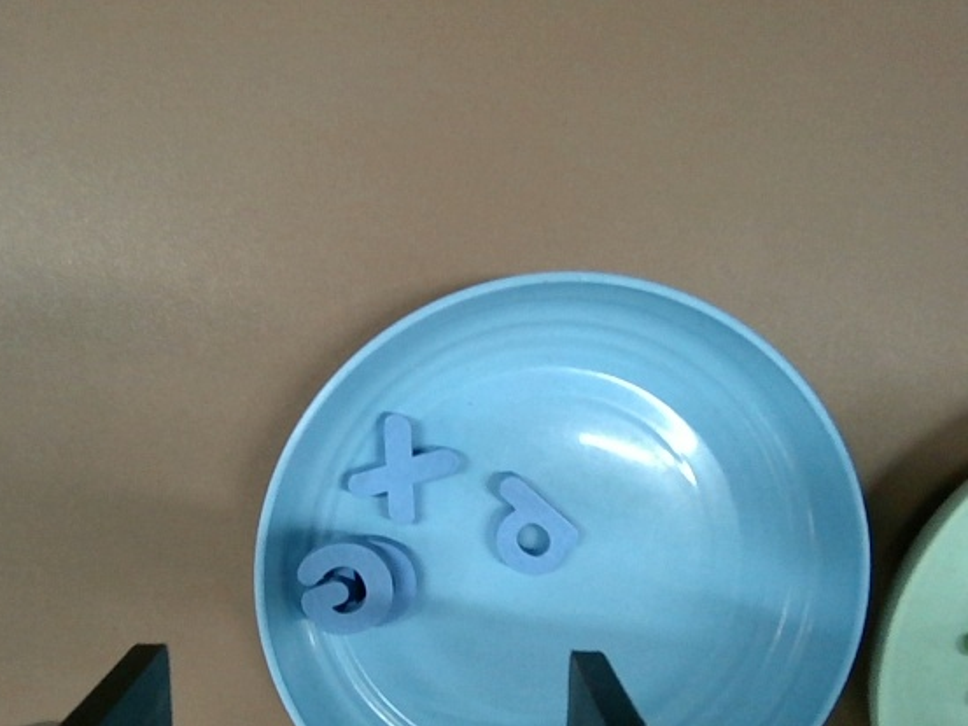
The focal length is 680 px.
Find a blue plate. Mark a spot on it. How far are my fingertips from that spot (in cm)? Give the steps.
Where the fingertips would meet: at (370, 681), depth: about 16.4 cm
Blue plate: at (758, 453), depth: about 22.7 cm
Forward = object depth - fingertip depth = 22.7 - 16.4 = 6.3 cm
Right of the fingertips: about 12.6 cm
Down from the fingertips: about -5.3 cm
Distance = sqrt(forward^2 + right^2 + down^2) = sqrt(6.3^2 + 12.6^2 + (-5.3)^2) = 15.1 cm
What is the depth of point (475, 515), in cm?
23.8
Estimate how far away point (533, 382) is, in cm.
23.2
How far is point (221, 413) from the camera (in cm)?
23.9
